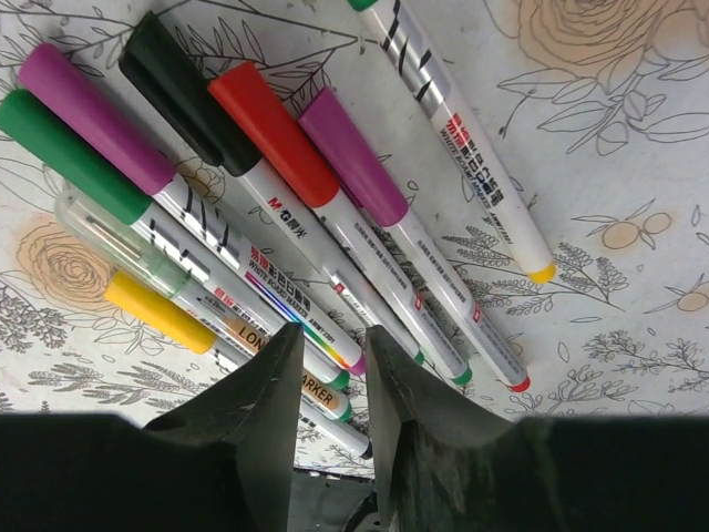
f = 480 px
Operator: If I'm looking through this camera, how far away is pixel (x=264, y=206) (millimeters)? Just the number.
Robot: 137
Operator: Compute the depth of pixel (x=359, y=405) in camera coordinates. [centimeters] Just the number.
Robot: 21.2
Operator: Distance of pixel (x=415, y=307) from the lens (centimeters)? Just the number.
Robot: 16.4
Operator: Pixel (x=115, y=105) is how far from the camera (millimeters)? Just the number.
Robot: 123
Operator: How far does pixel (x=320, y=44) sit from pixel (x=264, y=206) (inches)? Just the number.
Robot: 1.8
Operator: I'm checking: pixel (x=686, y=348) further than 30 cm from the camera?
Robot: no
